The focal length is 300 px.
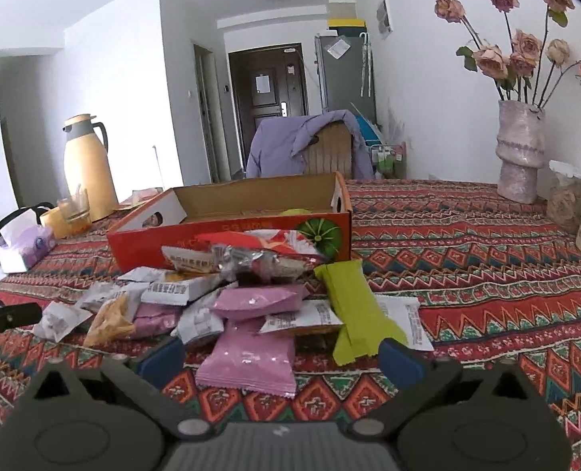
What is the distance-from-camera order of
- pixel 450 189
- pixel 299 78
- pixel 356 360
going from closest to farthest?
1. pixel 356 360
2. pixel 450 189
3. pixel 299 78

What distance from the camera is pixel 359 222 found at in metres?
0.486

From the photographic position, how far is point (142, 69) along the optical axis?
237.8 cm

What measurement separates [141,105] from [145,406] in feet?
10.477

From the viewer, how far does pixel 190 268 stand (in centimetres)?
31.2

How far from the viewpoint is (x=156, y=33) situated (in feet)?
7.300

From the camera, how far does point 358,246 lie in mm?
404

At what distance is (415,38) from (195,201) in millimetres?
1634

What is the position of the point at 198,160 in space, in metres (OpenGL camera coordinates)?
(-1.063, 0.892, -3.292)

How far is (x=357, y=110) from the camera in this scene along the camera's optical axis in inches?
113.48

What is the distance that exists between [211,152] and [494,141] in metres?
3.472

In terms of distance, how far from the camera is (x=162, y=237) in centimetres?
35.2

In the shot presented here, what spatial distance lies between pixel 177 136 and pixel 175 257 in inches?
112.59

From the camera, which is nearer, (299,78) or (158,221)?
(158,221)

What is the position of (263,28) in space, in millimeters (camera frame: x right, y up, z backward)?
(-406, 3380, -3932)

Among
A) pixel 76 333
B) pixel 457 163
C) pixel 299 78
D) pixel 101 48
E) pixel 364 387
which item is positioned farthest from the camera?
pixel 299 78

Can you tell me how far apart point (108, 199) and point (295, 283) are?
0.719m

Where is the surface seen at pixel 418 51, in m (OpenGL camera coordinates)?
(0.740, 1.097, -1.378)

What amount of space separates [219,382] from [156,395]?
0.156 metres

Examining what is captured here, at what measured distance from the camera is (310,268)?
9.36 inches

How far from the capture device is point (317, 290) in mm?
304

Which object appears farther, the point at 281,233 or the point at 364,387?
the point at 281,233

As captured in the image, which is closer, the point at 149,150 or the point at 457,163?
the point at 457,163
